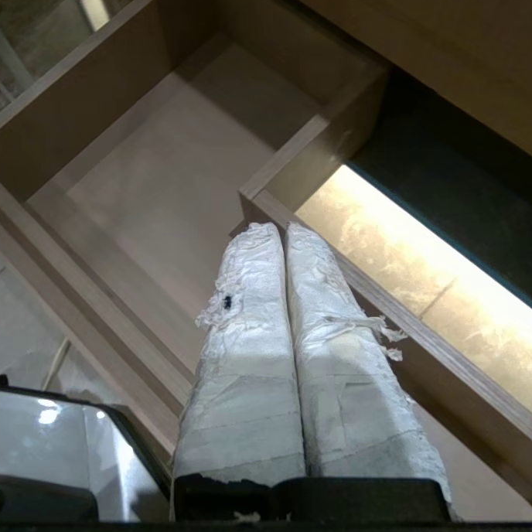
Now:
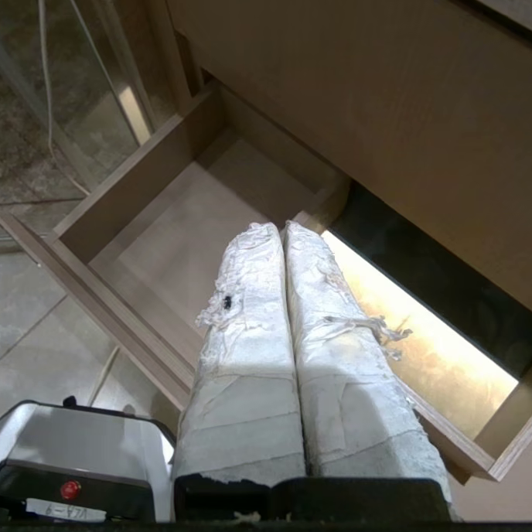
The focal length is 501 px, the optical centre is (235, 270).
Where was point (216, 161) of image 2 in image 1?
[201, 71]
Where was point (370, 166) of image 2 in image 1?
[427, 21]
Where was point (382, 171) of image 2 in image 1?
[449, 23]
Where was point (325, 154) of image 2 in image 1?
[354, 23]
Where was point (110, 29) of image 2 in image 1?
out of view
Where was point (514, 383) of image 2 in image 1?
out of view
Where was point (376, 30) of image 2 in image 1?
out of view
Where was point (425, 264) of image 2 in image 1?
[480, 211]
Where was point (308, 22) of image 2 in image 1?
out of view
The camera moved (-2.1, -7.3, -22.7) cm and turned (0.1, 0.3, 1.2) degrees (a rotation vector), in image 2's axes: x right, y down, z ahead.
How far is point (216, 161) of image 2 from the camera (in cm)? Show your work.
In image 1: (201, 71)
Lens distortion: small
Corrected for the turn = (201, 71) rotated by (-0.1, -0.3, -1.2) degrees = (194, 73)
Parallax in y = 73 − 161 = -88 px
Pixels from centre = 73 − 270 = -197 px
Depth = (focal length × move down − pixels from centre × move ahead) / parallax = (501 × (-7.3) − (-197) × (-22.7)) / (-88) = (-3657.3 − 4471.9) / (-88) = -8129.2 / (-88) = 92.4 cm
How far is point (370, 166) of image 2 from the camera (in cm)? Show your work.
In image 1: (427, 21)
Lens distortion: small
Corrected for the turn = (427, 21) rotated by (-0.1, -0.3, -1.2) degrees = (419, 19)
Parallax in y = 19 − 166 = -147 px
Pixels from centre = 19 − 270 = -251 px
Depth = (focal length × move down − pixels from centre × move ahead) / parallax = (501 × (-7.3) − (-251) × (-22.7)) / (-147) = (-3657.3 − 5697.7) / (-147) = -9355 / (-147) = 63.6 cm
